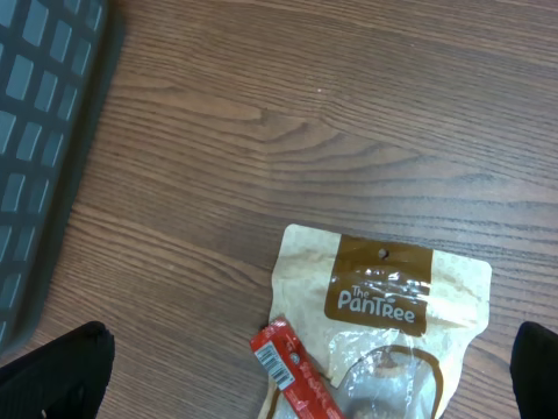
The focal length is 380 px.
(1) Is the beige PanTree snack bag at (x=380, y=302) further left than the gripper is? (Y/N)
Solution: N
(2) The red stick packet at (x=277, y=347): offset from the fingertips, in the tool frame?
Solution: In the end effector's own frame, reaching the red stick packet at (x=277, y=347) takes a move of 2.1 cm to the left, 14.1 cm down and 13.5 cm forward.
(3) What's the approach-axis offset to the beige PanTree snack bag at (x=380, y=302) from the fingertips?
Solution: It's 14.7 cm.
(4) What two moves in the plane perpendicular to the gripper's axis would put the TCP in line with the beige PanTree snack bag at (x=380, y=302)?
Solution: It's 5.5 cm to the right and 10.9 cm down in the gripper's frame.
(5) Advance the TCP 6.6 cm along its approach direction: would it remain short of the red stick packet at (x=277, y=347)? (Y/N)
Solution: Y
